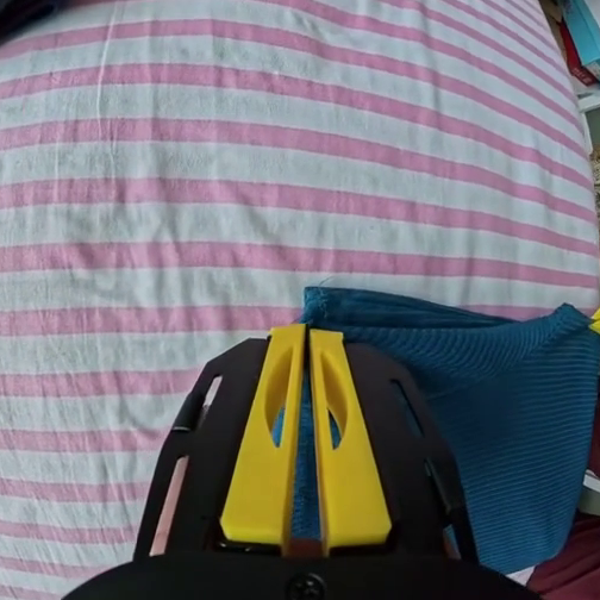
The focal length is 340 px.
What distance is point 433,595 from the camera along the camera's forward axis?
4.0cm

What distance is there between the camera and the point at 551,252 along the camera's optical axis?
228 millimetres

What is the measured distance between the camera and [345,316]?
0.560ft

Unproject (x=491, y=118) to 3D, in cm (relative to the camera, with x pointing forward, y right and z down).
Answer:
(20.2, 13.7, -13.4)

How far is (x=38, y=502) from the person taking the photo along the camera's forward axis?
13.0 centimetres

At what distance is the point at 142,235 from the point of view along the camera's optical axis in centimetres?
14.7

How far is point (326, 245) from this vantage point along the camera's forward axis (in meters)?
0.174

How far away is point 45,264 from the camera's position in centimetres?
13.2

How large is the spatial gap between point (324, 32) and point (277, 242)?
0.431ft

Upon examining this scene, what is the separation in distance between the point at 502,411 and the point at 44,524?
0.296 metres

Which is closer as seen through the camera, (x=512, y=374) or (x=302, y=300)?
(x=302, y=300)

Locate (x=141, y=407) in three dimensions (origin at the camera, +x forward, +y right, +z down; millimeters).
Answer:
(149, -79, 52)

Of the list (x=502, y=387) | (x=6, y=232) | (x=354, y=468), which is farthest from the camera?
(x=502, y=387)

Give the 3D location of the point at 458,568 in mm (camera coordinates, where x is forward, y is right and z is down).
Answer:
(44, 29, 47)

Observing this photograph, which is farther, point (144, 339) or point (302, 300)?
point (302, 300)

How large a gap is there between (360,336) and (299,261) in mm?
49

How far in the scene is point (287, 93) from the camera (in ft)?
0.528

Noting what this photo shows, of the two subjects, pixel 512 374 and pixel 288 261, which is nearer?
pixel 288 261

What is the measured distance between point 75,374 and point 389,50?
255 mm

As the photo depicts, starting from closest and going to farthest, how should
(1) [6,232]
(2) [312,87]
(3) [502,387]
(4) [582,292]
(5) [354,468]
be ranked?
(5) [354,468]
(1) [6,232]
(2) [312,87]
(3) [502,387]
(4) [582,292]

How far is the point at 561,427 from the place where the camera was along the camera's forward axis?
0.661ft

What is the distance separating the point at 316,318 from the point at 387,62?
163mm

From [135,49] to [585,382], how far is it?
1.236 feet
